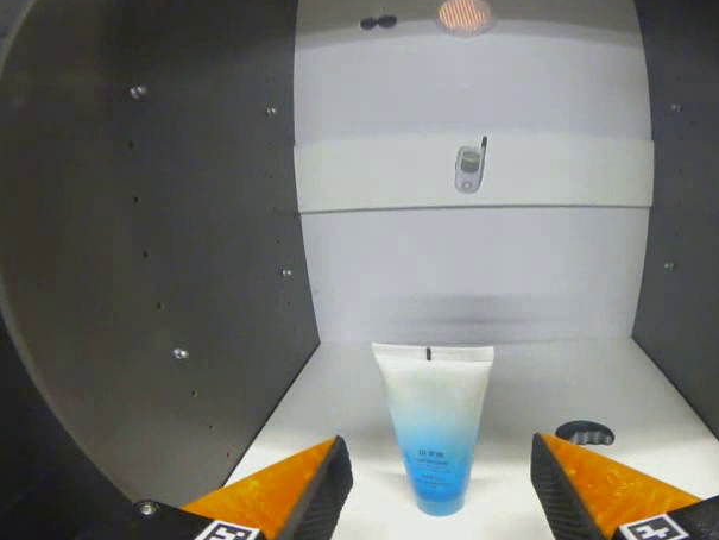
range to the surface at column 718, row 98 = 15 cm
distance camera to the round dark cutout seen at column 585, row 432 = 22 cm
front-most of the small latch fitting seen at column 470, row 168, the cabinet seen at column 151, row 228 = the cabinet
depth of the white-to-blue squeeze tube seen at column 435, row 427 = 15 cm
true distance the round dark cutout seen at column 585, row 432 to the white-to-blue squeeze tube seen at column 435, row 427 = 16 cm
est. distance the small latch fitting seen at column 470, row 168 to the surface at column 220, row 157 = 21 cm
